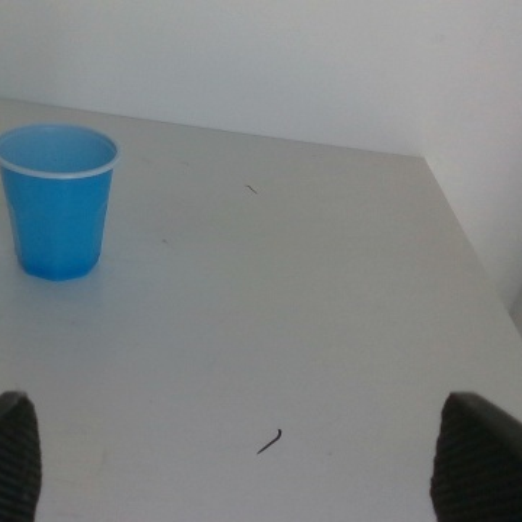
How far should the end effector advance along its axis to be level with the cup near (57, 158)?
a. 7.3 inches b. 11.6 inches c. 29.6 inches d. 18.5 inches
b

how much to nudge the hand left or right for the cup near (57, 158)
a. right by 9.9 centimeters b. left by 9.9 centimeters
b

